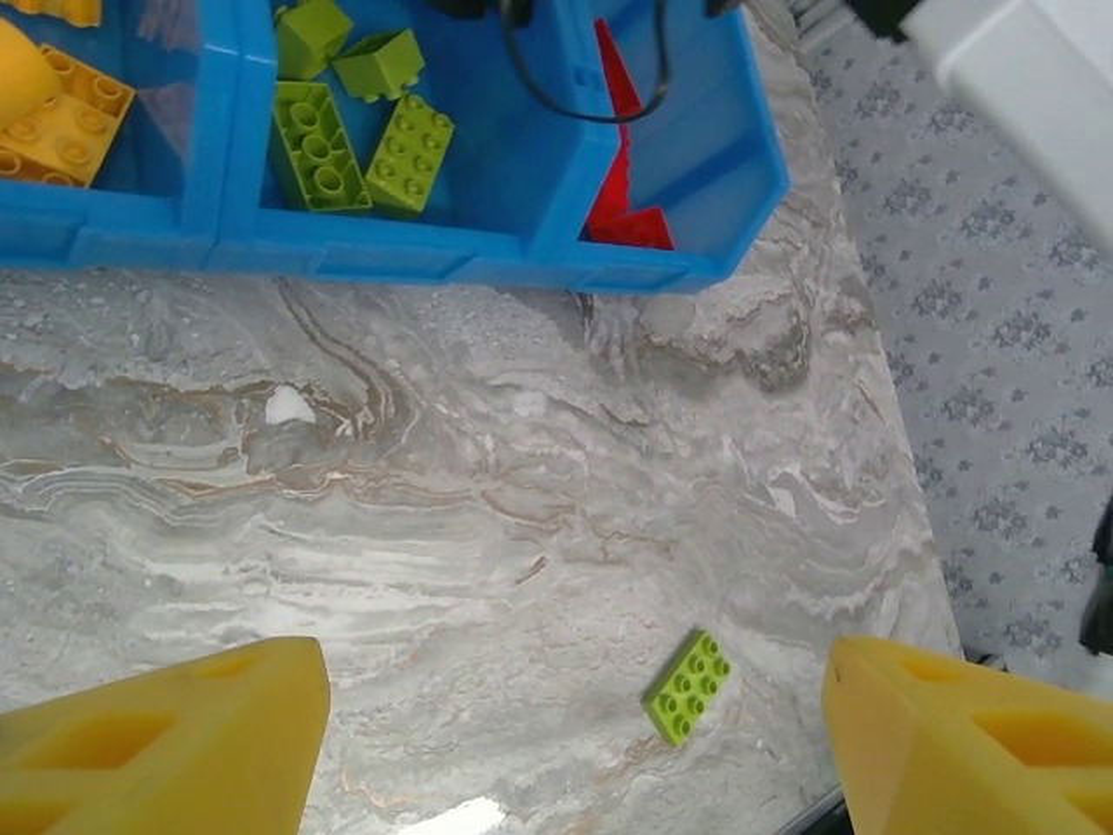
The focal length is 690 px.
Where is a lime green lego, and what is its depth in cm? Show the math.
Pixel: (698, 670)
Opposite edges: (657, 727), (717, 648)
Size in pixels = √((717 − 657)² + (727 − 648)²) = 99 px
Actual size ≈ 6.1 cm
Depth = focal length × actual size / size in pixels = 690 × 6.1 / 99 = 42.5 cm
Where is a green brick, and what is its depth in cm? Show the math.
Pixel: (385, 65)
Opposite edges: (345, 86), (418, 49)
Size in pixels = √((418 − 345)² + (86 − 49)²) = 82 px
Actual size ≈ 4.2 cm
Depth = focal length × actual size / size in pixels = 690 × 4.2 / 82 = 35.3 cm
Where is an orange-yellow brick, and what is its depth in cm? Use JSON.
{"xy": [59, 143], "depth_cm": 24.8}
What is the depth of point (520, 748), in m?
0.334
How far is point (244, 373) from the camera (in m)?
0.295
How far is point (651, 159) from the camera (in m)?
0.462
